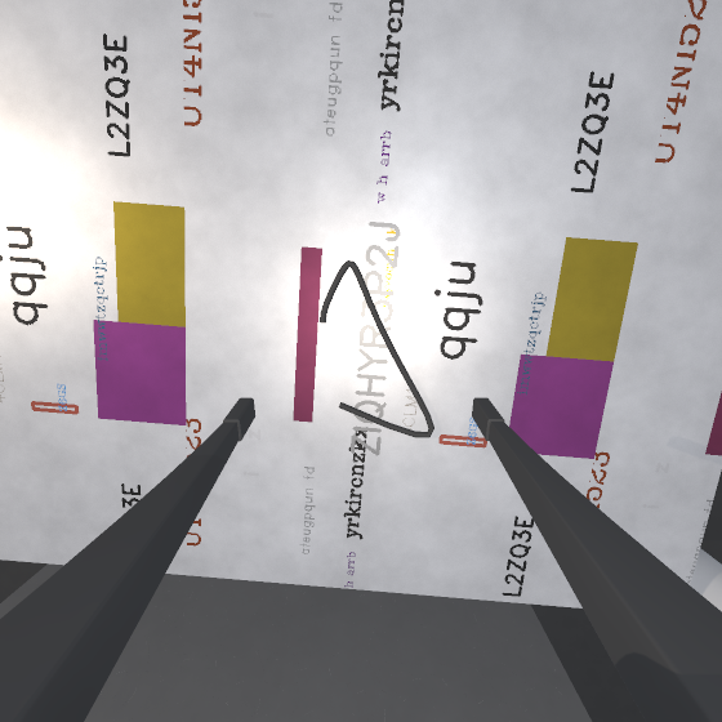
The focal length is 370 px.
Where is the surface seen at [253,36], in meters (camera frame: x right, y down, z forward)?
(-0.087, -0.261, 0.294)

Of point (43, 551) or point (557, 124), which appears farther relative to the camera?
point (43, 551)

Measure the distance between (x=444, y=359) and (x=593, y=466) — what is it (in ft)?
0.594

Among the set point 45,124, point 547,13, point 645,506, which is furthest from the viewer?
point 645,506

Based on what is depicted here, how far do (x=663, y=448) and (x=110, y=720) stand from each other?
733 mm

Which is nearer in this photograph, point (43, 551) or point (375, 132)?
point (375, 132)

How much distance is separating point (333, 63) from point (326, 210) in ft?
0.370

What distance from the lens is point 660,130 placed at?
30.0 cm

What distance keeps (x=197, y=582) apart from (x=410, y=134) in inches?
31.96

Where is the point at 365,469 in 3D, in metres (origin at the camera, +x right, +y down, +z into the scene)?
(0.004, 0.107, 0.358)

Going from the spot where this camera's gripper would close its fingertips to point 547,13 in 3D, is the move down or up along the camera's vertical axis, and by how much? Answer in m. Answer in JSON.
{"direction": "up", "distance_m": 0.292}

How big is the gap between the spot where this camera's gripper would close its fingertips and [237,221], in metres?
0.244

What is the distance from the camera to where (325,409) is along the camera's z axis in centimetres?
34.8

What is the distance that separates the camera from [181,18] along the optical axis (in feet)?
0.959

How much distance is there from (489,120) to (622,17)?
0.123 m

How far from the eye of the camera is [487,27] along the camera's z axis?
11.40 inches

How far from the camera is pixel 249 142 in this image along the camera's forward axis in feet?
1.009

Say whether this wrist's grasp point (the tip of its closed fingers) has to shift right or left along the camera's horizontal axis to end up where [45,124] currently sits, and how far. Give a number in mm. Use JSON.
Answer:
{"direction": "left", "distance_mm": 267}

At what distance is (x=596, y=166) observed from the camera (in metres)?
0.306

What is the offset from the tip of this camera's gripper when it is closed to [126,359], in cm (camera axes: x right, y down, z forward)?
(-22.0, -2.1, 19.1)

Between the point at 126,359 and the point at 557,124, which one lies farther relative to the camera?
the point at 126,359

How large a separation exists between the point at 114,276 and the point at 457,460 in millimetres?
361

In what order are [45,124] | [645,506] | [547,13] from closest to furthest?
[547,13], [45,124], [645,506]

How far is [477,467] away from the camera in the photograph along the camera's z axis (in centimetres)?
35.5

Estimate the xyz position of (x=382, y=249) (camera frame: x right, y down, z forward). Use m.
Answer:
(0.019, -0.098, 0.321)

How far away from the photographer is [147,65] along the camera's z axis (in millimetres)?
299

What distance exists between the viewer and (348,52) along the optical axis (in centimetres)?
29.4
